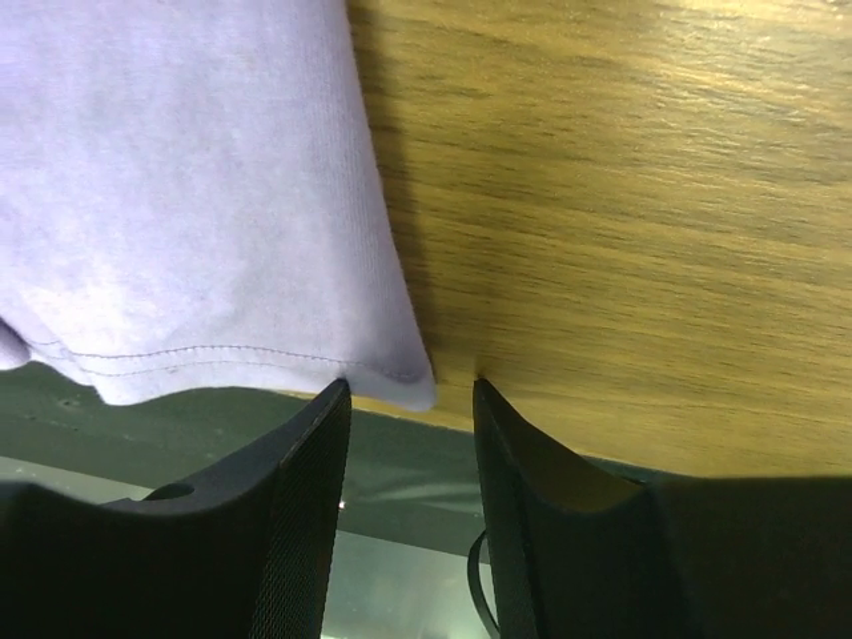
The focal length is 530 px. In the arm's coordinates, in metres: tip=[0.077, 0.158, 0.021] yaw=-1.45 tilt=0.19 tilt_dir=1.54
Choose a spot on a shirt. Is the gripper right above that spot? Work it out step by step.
Shirt: at (187, 187)
Spot straight below the gripper: (411, 385)
Offset right in the image ≈ -0.047 m
Offset up in the image ≈ 0.061 m
Image right, in the arm's axes = (cos(yaw), sin(yaw)) = (cos(-1.45), sin(-1.45)) = (0.121, -0.993)
Image up, in the arm's axes = (-sin(yaw), cos(yaw)) = (0.993, 0.121)
Move = offset right × image right + offset up × image up = -0.047 × (0.121, -0.993) + 0.061 × (0.993, 0.121) = (0.055, 0.054) m
New position = tip + move = (0.077, 0.158) + (0.055, 0.054) = (0.132, 0.212) m
Length of the move = √(0.055² + 0.054²) = 0.077 m
Lined up (within 0.02 m)? 0.077 ≥ 0.02, so no
